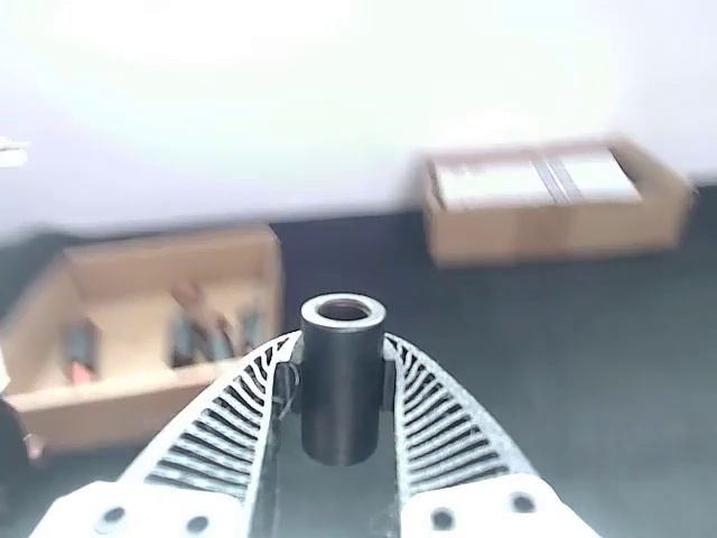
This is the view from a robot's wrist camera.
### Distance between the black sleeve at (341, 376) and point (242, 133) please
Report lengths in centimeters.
38.4 cm.

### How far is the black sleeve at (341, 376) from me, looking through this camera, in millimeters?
118 mm.

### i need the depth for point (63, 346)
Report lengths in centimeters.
33.7 cm.

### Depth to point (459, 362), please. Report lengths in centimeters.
29.9 cm.

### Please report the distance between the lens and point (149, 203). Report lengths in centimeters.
49.6 cm.

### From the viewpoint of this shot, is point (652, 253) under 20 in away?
Yes.

